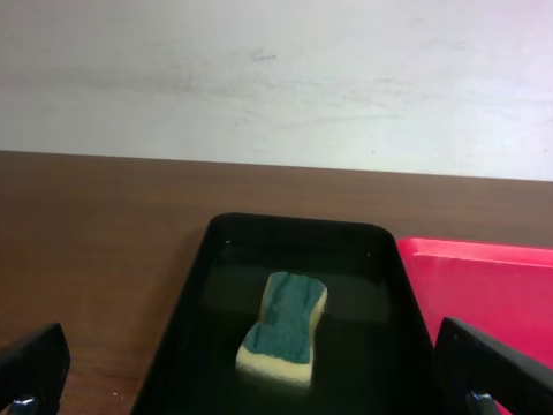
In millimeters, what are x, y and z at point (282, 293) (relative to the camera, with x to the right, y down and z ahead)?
(5, 72, 314)

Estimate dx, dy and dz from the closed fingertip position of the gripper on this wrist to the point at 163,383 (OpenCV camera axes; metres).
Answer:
(-0.070, 0.085, 0.152)

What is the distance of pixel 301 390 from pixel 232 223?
186 mm

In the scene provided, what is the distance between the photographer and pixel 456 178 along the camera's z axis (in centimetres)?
63.0

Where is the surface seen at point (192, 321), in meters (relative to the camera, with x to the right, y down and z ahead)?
(-0.071, 0.096, 0.312)

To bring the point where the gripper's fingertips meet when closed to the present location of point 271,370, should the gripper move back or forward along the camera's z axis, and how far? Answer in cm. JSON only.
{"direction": "forward", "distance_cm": 16.5}

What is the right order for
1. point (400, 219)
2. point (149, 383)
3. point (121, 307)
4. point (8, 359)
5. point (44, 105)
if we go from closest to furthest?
point (8, 359) < point (149, 383) < point (121, 307) < point (400, 219) < point (44, 105)

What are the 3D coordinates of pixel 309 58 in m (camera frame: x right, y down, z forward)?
(0.048, -0.222, 0.559)

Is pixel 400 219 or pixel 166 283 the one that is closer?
pixel 166 283

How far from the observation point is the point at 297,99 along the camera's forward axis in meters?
0.59

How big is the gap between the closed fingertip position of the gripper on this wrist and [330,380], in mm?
208

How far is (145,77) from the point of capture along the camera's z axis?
578 mm

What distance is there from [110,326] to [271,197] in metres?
0.29

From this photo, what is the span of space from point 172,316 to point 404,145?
0.48 metres

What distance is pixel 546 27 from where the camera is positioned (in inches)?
20.87

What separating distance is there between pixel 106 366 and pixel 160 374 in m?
0.06

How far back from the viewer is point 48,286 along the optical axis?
13.64 inches

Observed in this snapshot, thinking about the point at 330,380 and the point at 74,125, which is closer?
the point at 330,380

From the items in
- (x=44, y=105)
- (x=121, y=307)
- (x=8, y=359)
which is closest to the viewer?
(x=8, y=359)

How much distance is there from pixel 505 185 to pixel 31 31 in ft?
2.56

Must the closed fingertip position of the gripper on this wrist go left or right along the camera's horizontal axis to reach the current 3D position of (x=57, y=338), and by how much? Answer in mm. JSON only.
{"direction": "left", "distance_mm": 47}

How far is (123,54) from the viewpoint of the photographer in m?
0.56

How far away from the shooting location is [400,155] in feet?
2.06

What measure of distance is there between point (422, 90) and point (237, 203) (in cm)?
32.7

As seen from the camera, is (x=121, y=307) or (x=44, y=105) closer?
(x=121, y=307)

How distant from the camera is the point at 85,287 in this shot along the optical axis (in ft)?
1.14

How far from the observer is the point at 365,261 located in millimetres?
401
